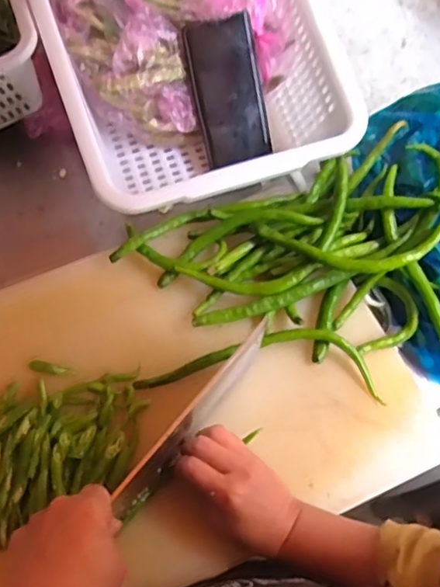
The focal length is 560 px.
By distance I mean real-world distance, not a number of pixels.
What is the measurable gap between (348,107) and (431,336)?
253 mm

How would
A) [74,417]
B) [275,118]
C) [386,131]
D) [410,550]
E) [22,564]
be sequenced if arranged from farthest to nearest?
[275,118]
[386,131]
[74,417]
[410,550]
[22,564]

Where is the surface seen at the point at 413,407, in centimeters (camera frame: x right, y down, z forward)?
(19.4, 11.6, 57.9)

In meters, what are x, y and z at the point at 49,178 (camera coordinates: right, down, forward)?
(-0.206, -0.137, 0.682)

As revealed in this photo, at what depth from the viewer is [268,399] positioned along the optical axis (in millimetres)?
552

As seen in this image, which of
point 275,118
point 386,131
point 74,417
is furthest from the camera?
point 275,118

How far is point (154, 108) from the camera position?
0.650 metres

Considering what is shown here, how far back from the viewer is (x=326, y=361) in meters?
0.580

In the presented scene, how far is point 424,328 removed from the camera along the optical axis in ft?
2.017

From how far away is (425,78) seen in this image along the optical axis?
2.641ft

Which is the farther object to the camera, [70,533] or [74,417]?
[74,417]

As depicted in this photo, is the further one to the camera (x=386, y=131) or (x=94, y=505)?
(x=386, y=131)

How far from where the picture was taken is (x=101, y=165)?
0.554 meters

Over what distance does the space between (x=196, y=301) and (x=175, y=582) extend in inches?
10.91

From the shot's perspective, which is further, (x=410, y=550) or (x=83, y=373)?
(x=83, y=373)

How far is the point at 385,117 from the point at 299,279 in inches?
8.58

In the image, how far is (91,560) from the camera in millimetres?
334

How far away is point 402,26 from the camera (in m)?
0.865

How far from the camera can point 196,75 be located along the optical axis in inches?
25.50

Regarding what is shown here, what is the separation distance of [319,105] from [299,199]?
0.110 metres

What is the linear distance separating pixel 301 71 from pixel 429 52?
0.850ft

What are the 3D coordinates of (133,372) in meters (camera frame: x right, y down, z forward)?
(-0.086, 0.078, 0.548)

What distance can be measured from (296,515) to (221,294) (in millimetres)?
232
